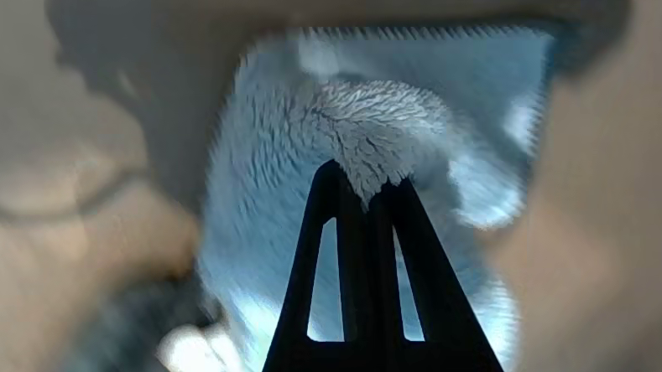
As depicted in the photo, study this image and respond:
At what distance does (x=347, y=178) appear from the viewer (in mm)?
126

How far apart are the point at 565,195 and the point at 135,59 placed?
0.518 ft

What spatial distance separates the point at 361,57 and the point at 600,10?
0.076m

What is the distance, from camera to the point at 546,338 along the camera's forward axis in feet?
0.806

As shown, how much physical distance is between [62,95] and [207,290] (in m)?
0.084

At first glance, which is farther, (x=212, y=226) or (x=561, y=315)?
(x=561, y=315)

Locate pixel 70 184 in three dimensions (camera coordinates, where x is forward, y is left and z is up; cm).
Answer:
(17.2, 8.4, 0.0)

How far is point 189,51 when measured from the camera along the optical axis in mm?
157

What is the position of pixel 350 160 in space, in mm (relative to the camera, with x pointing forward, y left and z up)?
(131, -4, 6)

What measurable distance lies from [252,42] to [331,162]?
0.169 ft

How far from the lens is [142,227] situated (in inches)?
7.26

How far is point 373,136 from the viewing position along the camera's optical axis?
5.38 inches

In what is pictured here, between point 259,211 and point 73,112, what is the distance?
6.3 cm

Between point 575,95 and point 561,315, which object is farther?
point 561,315

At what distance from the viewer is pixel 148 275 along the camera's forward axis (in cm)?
19.6

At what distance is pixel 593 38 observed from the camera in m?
0.176

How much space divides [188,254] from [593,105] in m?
0.150

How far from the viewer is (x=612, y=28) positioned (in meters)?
0.175

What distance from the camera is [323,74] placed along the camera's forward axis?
15.6 centimetres

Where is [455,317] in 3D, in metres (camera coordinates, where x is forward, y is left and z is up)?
(0.088, -0.020, -0.021)
